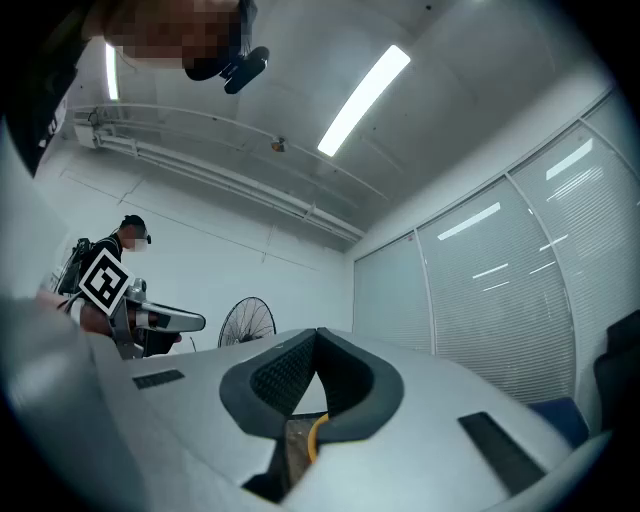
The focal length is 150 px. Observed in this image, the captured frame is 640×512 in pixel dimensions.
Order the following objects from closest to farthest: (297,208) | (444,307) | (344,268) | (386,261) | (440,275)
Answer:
1. (444,307)
2. (440,275)
3. (386,261)
4. (297,208)
5. (344,268)

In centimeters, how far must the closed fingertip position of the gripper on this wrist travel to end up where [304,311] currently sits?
210.9

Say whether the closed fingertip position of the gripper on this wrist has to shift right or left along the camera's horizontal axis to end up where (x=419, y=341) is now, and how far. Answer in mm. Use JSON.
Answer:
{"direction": "right", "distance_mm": 964}

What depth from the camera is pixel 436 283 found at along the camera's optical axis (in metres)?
1.199

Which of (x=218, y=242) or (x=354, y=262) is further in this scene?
(x=354, y=262)

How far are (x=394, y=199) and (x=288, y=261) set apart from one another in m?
1.894

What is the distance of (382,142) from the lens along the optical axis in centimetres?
192.2

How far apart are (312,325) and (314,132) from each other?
9.324 ft

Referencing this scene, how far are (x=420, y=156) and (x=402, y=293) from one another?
1979 millimetres

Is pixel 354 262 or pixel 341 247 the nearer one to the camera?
pixel 354 262

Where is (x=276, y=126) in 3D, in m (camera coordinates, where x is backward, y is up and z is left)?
(-1.859, 1.966, 0.618)

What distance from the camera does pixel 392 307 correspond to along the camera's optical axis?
5.135ft

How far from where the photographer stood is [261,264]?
209.4cm

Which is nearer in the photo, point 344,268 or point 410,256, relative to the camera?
point 410,256

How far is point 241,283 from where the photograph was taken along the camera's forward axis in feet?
6.087

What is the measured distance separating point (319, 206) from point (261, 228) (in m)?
1.164

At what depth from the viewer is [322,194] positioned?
2904 millimetres

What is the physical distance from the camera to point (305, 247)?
2576mm

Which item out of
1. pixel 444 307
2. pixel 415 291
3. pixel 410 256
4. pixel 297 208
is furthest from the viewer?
pixel 297 208

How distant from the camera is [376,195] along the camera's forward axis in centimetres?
250.5

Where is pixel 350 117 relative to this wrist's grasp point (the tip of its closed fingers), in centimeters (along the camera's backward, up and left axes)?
(-98.9, 132.7, -31.8)

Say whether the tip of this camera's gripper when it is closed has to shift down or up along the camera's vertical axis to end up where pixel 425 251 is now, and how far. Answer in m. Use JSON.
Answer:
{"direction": "up", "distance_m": 0.087}

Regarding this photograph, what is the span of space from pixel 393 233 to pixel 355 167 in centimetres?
133.7

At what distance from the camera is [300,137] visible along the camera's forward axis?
1.986 metres

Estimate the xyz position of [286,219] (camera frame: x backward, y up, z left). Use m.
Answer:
(-2.643, 0.634, 0.548)

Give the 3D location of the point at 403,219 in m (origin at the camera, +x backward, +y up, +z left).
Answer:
(-1.816, 0.468, -1.150)

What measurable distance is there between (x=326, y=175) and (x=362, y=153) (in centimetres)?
77.8
